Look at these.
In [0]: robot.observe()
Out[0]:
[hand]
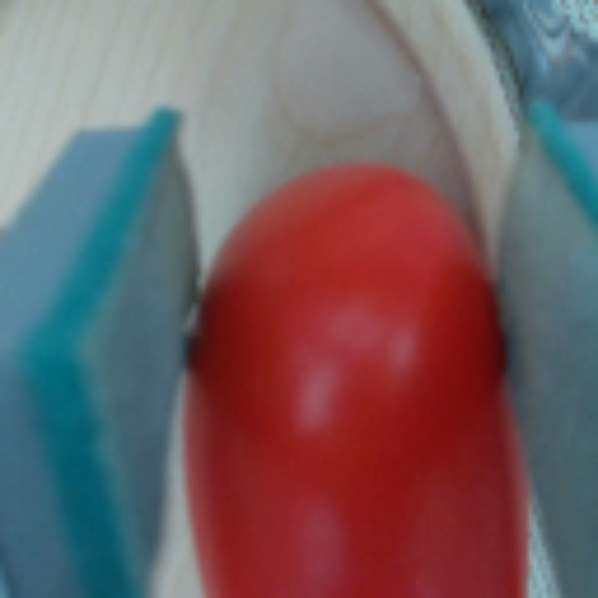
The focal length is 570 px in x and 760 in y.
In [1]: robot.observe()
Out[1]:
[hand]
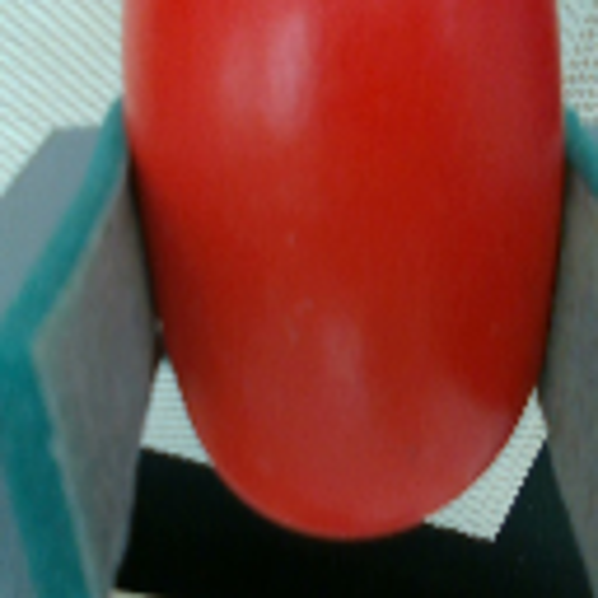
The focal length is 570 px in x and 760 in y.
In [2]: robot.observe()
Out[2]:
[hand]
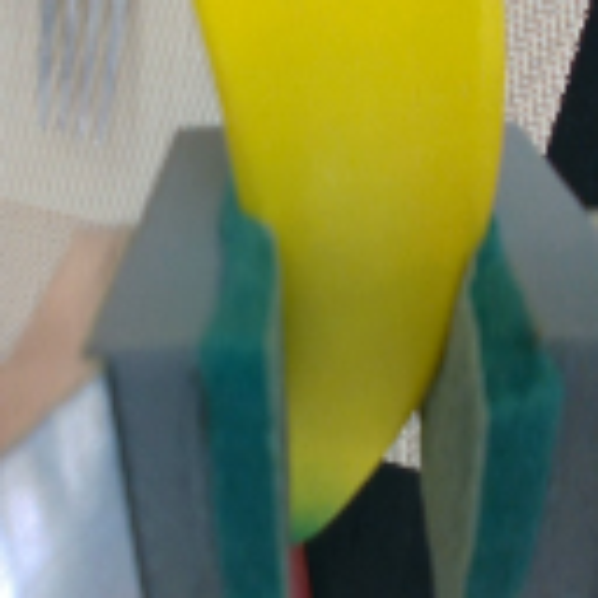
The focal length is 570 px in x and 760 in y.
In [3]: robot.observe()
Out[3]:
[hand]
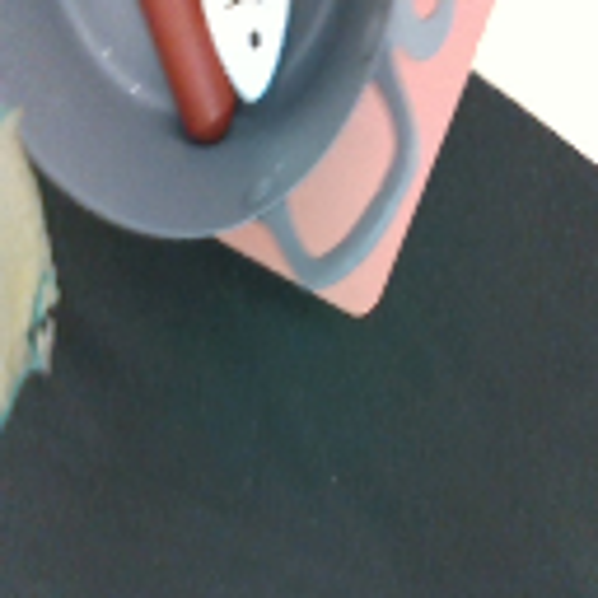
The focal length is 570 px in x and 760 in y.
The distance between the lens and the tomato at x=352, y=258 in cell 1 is 0.062 m.
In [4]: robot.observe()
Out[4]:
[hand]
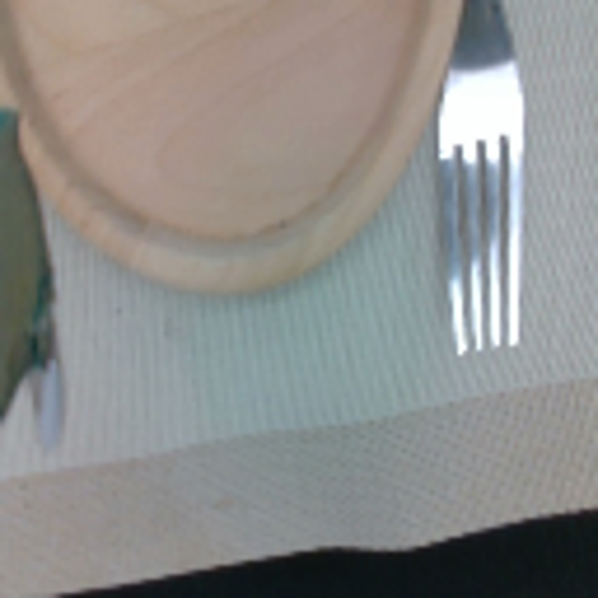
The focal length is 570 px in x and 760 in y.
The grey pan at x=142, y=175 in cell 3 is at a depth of 0.186 m.
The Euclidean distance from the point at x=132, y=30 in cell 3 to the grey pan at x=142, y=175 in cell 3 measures 0.051 m.
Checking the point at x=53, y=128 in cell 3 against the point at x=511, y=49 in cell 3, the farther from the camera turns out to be the point at x=511, y=49 in cell 3.
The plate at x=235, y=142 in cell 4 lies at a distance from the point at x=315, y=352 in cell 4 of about 0.059 m.
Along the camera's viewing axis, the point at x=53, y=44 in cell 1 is 0.114 m out.
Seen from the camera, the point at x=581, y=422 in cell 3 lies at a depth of 0.286 m.
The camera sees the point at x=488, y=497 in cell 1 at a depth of 0.167 m.
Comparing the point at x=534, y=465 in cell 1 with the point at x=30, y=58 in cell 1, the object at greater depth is the point at x=534, y=465 in cell 1.
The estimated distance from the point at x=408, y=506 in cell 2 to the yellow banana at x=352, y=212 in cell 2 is 0.156 m.
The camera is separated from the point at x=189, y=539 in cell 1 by 0.170 m.
